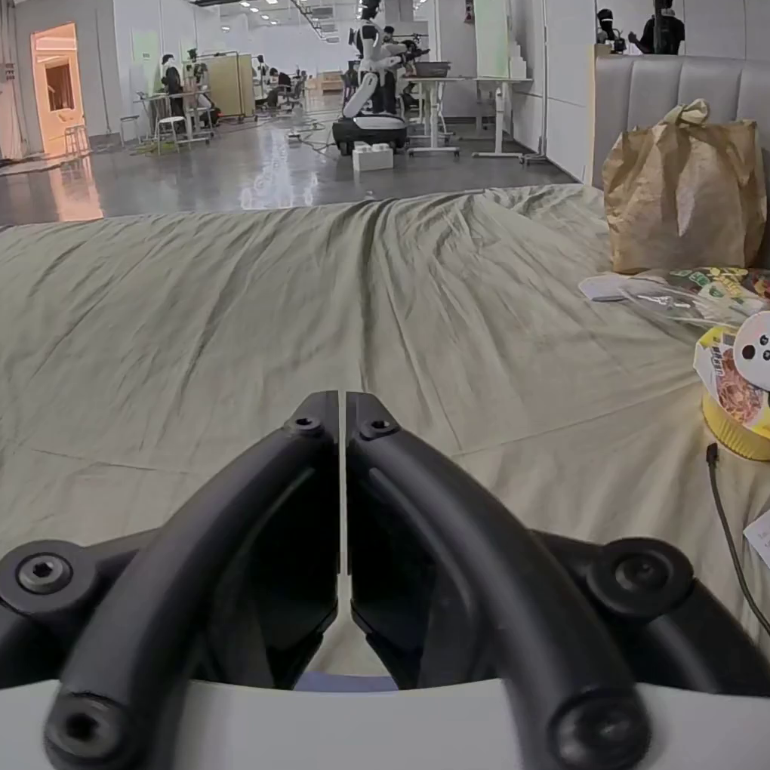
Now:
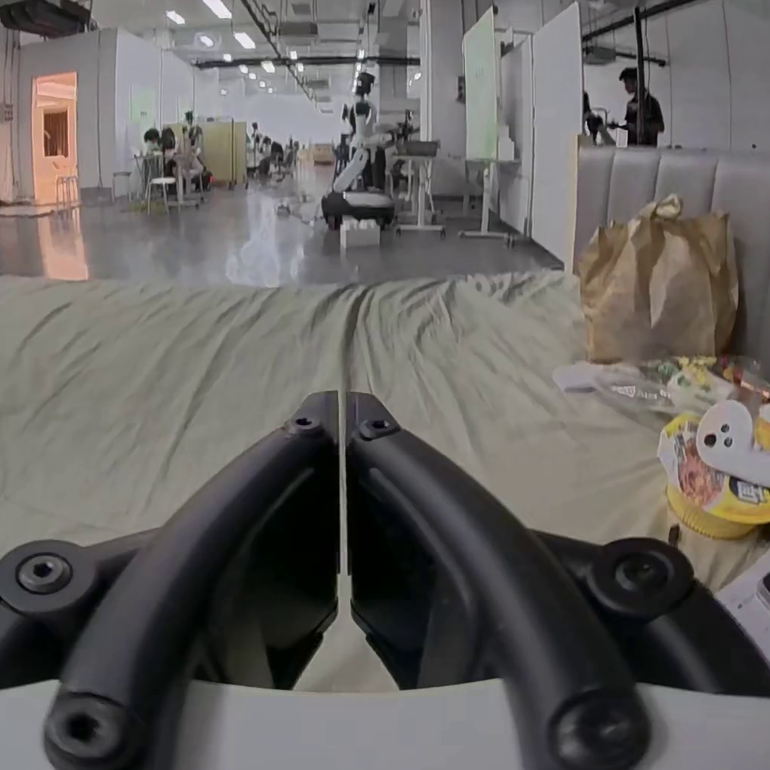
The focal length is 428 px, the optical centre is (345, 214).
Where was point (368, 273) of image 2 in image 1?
[382, 193]
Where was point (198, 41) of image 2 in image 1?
out of view
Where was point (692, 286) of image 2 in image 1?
[720, 195]
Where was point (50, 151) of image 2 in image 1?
[56, 104]
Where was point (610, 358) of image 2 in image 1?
[637, 269]
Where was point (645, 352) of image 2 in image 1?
[673, 262]
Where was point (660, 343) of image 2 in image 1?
[688, 253]
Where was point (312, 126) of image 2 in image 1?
[319, 55]
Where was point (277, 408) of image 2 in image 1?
[294, 328]
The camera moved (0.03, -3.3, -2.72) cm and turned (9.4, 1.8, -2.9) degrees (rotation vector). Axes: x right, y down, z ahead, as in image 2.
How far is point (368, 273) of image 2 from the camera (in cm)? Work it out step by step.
Same point in image 1: (382, 193)
Lens distortion: small
With the camera's turn undone = (382, 193) rotated by (-9.4, -1.8, 2.9) degrees = (368, 265)
Shift in y = 265 - 273 = -8 px, too small to triangulate
Depth by eye ~ 285.7 cm
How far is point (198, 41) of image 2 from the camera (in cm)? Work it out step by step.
Same point in image 1: out of view, so can't triangulate
Depth by eye ~ 713.5 cm
